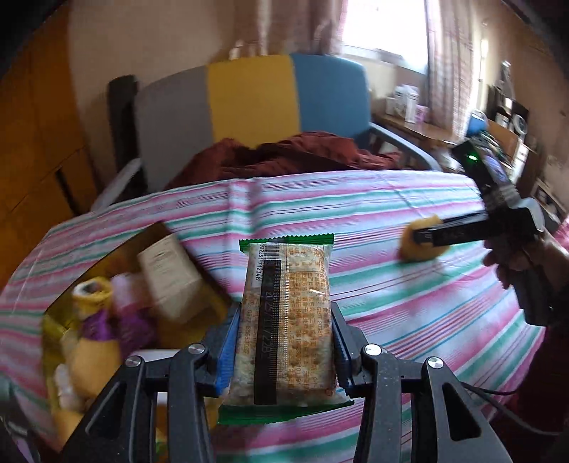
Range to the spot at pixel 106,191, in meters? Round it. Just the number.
0.59
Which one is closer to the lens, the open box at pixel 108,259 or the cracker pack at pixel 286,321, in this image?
cracker pack
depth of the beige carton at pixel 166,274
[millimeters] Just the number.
217
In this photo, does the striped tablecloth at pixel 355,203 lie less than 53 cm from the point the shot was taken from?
Yep.
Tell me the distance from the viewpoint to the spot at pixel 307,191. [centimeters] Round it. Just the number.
42
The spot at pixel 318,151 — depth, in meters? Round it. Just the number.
0.56
